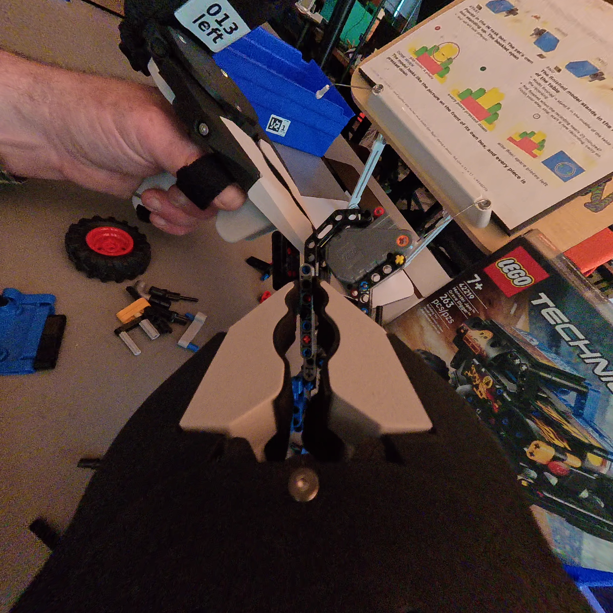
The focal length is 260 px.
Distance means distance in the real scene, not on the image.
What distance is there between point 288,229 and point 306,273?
0.039 m

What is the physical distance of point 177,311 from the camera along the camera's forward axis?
22.9cm

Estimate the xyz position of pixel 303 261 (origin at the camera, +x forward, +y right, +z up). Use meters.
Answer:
(0.277, -0.004, 0.048)

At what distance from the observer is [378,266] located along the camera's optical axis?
0.494 feet

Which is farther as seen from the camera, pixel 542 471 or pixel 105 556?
pixel 542 471

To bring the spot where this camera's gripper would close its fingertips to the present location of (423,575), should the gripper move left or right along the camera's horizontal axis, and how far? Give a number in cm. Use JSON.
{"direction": "right", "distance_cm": 1.7}

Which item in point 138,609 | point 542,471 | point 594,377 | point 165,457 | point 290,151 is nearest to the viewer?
point 138,609

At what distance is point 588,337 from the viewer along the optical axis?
0.181m

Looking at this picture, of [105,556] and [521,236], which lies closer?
[105,556]

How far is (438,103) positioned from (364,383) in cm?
36.8

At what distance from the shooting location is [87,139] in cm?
15.5

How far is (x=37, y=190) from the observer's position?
0.733 feet

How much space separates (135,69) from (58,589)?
25.4 centimetres

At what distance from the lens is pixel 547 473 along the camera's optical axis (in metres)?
0.219

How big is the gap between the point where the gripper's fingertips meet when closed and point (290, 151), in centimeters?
46.9

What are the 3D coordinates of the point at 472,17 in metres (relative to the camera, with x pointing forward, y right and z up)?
(0.317, 0.204, 0.357)

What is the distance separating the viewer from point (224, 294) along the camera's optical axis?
262 millimetres

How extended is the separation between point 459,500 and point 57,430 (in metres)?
0.211

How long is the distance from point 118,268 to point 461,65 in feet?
1.412

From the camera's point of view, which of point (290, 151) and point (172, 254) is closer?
point (172, 254)

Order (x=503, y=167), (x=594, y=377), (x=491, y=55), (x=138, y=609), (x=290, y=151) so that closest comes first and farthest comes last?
(x=138, y=609) < (x=594, y=377) < (x=503, y=167) < (x=491, y=55) < (x=290, y=151)

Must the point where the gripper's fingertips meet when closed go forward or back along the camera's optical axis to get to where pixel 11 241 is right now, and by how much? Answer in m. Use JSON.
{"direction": "forward", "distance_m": 0.042}

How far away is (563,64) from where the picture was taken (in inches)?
11.17

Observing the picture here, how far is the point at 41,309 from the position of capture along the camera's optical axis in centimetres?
17.6

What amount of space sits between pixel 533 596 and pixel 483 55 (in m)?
0.463

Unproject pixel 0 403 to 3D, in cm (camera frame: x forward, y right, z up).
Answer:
(14.9, -17.7, -5.6)

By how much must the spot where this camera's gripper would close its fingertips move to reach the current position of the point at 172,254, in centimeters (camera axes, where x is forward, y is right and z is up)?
(10.5, -13.4, 3.7)
